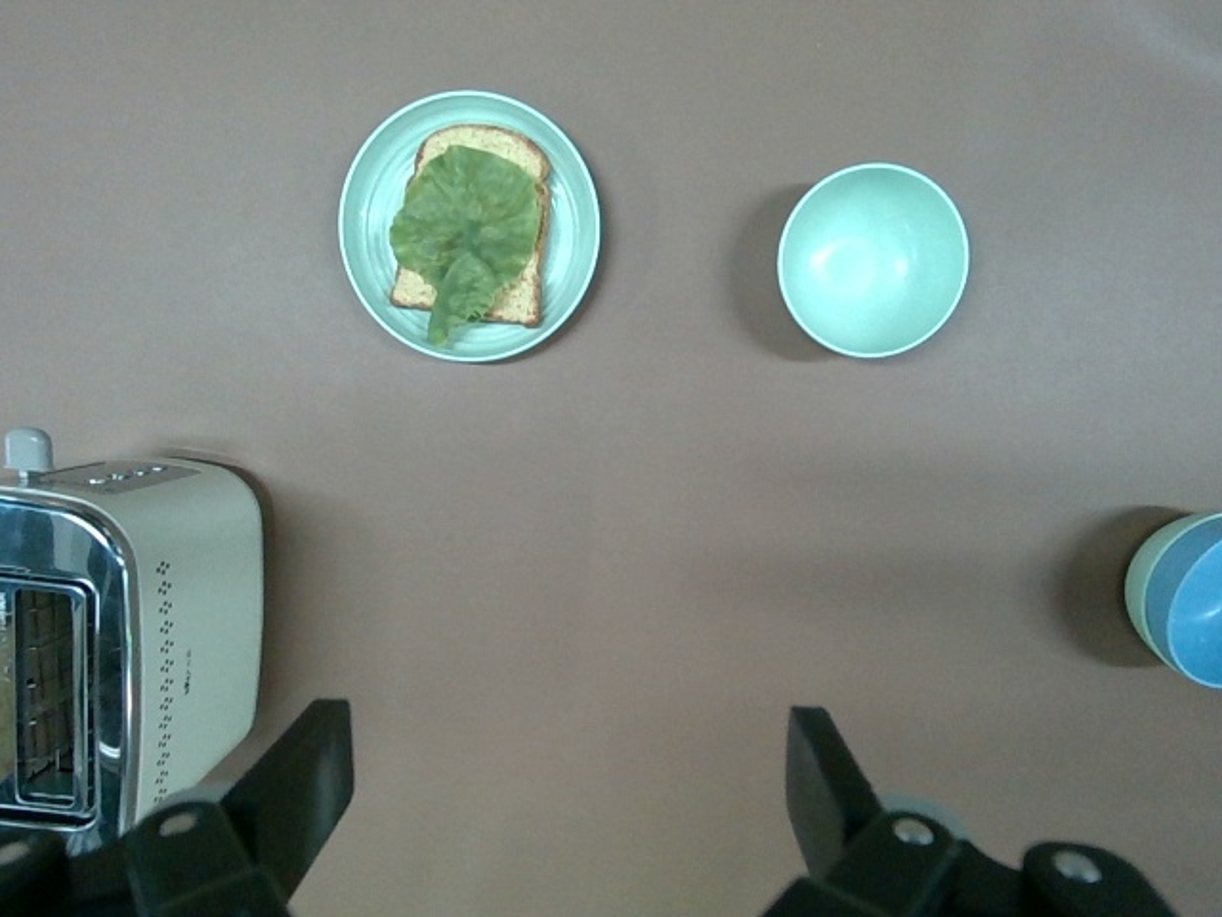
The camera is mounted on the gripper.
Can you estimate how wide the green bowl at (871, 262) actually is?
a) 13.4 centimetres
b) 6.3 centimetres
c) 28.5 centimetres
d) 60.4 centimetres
a
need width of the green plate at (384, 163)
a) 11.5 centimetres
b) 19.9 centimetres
b
